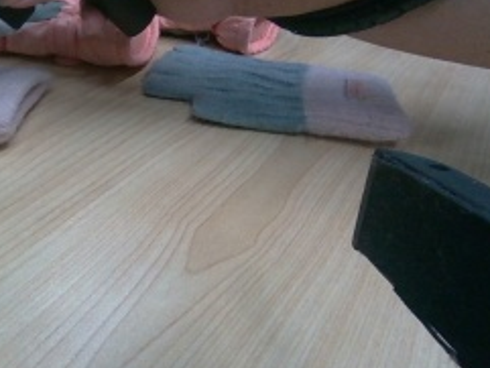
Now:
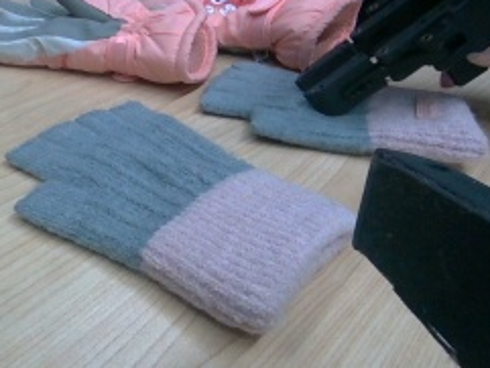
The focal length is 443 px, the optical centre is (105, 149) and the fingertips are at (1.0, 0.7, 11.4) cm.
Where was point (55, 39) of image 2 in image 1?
out of view
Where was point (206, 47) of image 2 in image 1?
[148, 30]
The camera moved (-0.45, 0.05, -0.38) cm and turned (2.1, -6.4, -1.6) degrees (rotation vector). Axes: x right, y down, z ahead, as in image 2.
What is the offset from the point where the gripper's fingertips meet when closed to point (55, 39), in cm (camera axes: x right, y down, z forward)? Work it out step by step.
In image 1: out of view, so can't triangulate
Depth by eye ≈ 33.5 cm
Right of the camera = (x - centre x) * depth / focal length = (55 - 105) * 33.5 / 443 = -3.8 cm
Down from the camera = (y - centre y) * depth / focal length = (39 - 149) * 33.5 / 443 = -8.3 cm
Offset = (right, down, depth) - fingertips = (-3.8, -8.3, 33.5) - (1.0, 0.7, 11.4) = (-4.8, -9.0, 22.1) cm
Would the fingertips close on that exact spot? no
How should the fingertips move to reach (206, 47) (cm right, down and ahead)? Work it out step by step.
In image 1: (148, 30)
Lens distortion: small
With the camera's turn undone = (148, 30) rotated by (-2.1, 6.4, 1.6) degrees = (201, 47)
Disparity in x = 201 - 206 = -5 px, too small to triangulate
Depth by eye ≈ 32.0 cm
Right of the camera = (x - centre x) * depth / focal length = (206 - 105) * 32.0 / 443 = 7.3 cm
Down from the camera = (y - centre y) * depth / focal length = (47 - 149) * 32.0 / 443 = -7.4 cm
Offset = (right, down, depth) - fingertips = (7.3, -7.4, 32.0) - (1.0, 0.7, 11.4) = (6.3, -8.1, 20.6) cm
Would the fingertips close on that exact spot? no
